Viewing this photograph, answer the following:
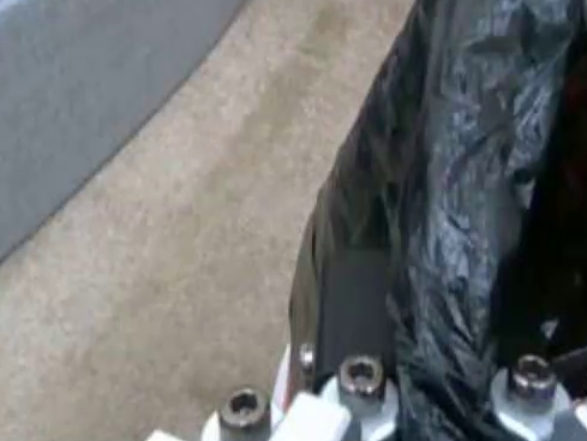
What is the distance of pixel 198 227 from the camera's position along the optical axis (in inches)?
22.91

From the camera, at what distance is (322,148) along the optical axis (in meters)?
0.64

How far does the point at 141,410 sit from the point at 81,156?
0.20 m

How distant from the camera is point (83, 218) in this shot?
58.4cm

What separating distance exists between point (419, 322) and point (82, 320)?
47.7 cm

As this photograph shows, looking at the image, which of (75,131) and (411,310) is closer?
(411,310)

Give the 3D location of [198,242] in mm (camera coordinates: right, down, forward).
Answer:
(-89, 16, 573)

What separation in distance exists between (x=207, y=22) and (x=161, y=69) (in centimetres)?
7.5

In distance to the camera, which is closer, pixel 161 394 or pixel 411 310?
pixel 411 310

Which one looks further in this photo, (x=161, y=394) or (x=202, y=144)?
(x=202, y=144)

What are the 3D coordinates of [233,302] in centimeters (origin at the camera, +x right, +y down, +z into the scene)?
(-5.3, 5.6, 54.1)

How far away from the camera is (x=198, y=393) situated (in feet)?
1.62

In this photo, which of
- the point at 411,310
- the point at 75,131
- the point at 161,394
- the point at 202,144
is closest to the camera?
the point at 411,310

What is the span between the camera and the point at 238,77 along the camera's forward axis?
693 millimetres

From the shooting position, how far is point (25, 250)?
56.0cm

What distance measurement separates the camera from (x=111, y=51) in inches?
22.16

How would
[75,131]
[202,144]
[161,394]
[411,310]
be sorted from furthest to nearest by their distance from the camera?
1. [202,144]
2. [75,131]
3. [161,394]
4. [411,310]

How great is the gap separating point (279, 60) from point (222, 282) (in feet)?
0.82

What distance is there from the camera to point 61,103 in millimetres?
538

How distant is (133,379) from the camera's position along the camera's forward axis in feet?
1.64

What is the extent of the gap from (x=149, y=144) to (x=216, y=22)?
141mm

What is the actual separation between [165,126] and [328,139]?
176mm

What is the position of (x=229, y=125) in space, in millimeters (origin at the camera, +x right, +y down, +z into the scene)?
(-68, -78, 653)
